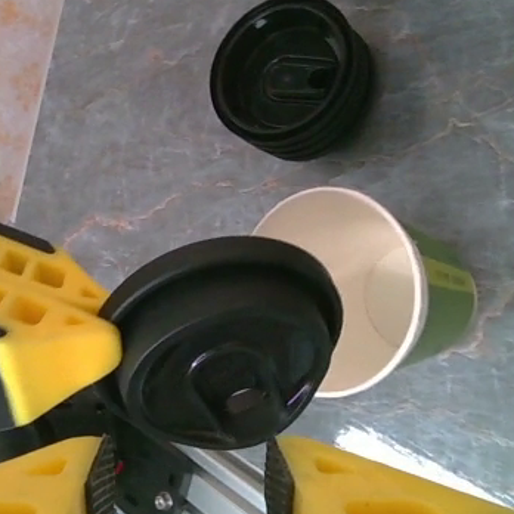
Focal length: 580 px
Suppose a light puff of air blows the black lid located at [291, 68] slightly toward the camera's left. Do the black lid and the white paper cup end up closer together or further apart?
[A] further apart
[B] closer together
A
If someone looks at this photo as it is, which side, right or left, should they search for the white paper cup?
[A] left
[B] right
B
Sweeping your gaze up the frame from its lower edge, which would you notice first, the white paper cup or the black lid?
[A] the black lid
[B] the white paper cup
B
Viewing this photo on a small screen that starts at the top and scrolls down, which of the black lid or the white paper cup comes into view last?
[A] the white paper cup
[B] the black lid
A
